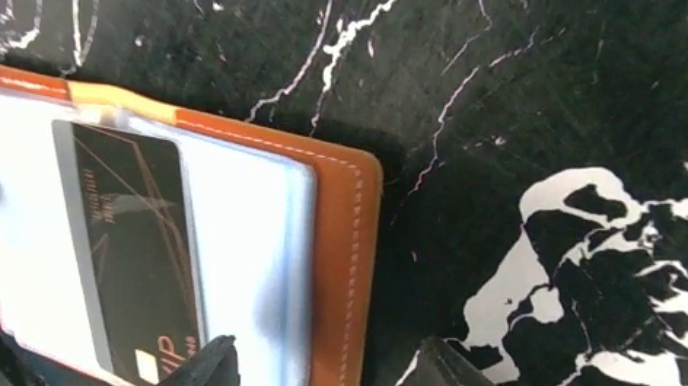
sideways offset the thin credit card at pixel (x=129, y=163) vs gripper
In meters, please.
0.052 to the left
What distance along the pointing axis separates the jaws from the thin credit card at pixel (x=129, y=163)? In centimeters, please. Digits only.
4.8
